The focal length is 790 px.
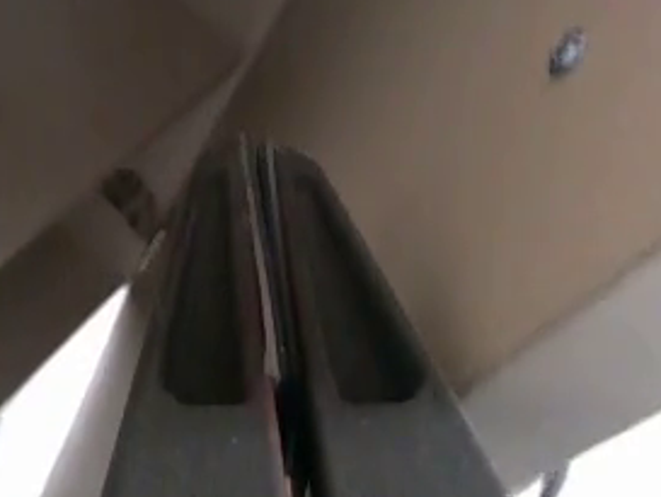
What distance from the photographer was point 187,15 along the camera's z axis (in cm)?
52.5

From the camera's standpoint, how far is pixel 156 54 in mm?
481

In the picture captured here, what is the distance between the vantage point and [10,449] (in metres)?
0.719

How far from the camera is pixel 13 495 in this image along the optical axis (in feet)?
2.308

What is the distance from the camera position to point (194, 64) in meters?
0.496

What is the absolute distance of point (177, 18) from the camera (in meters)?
0.518

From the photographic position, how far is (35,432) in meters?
0.741

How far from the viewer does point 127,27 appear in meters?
0.484

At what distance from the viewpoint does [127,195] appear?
635 millimetres
